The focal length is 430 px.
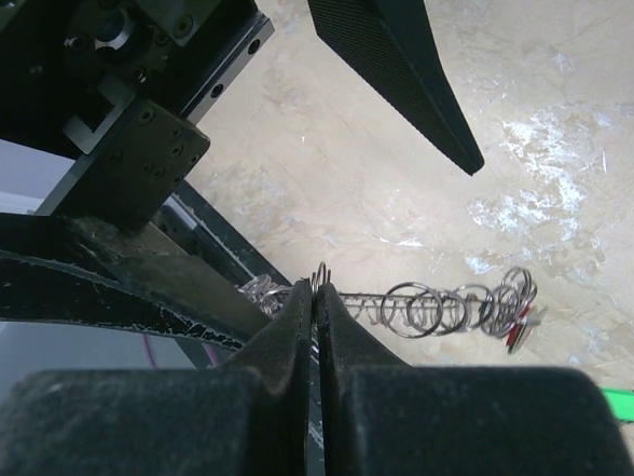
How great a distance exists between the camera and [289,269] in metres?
0.498

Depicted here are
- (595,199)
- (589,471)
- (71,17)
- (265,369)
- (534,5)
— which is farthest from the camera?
(534,5)

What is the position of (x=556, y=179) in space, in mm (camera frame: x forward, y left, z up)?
(387, -221, 54)

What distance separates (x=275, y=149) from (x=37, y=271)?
1.537ft

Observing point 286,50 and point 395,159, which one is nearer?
point 395,159

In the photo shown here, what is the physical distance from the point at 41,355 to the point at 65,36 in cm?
71.5

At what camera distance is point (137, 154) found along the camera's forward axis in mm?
129

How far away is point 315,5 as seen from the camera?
0.432ft

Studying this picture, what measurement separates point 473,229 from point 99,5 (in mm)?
374

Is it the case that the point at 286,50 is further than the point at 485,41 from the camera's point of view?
Yes

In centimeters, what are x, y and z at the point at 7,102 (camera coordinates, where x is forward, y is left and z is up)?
(10.1, 7.4, 3.2)

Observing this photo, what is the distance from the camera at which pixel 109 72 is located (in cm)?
11.6

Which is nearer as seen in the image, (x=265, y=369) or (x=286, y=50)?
(x=265, y=369)

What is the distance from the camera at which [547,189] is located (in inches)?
15.31

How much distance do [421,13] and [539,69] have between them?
381 millimetres

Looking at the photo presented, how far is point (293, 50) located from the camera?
571 millimetres

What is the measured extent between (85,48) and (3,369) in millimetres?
799

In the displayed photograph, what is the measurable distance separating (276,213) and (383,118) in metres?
0.169

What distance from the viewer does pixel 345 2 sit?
0.365ft

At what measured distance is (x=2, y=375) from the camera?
696mm

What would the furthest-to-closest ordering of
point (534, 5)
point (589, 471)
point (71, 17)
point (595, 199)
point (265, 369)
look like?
1. point (534, 5)
2. point (595, 199)
3. point (71, 17)
4. point (265, 369)
5. point (589, 471)

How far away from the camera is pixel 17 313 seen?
0.097 meters

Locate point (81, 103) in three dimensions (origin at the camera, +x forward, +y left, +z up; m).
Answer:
(0.116, 0.064, 0.037)
